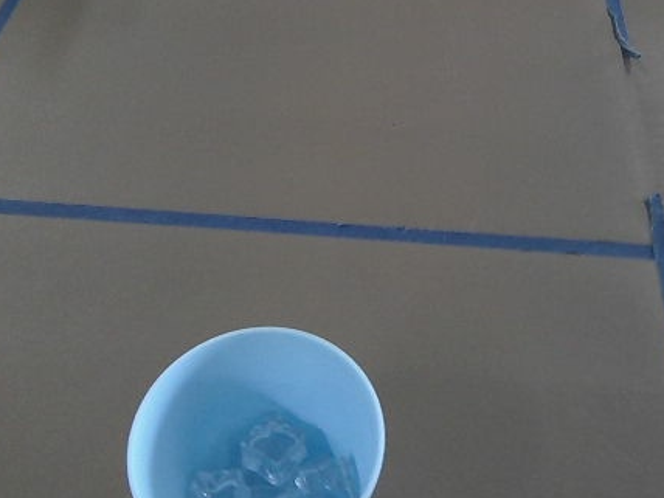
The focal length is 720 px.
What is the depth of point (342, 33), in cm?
46.9
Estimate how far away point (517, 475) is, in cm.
28.9
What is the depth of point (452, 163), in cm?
39.8
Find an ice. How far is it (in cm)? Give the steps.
Pixel: (275, 449)
Edge pixels: (249, 434), (299, 465)
Apparent size = √((299 - 249)² + (465 - 434)²) = 59 px
Physical size ≈ 2.2 cm
Depth = focal length · physical size / apparent size = 720 · 2.2 / 59 = 26.8 cm
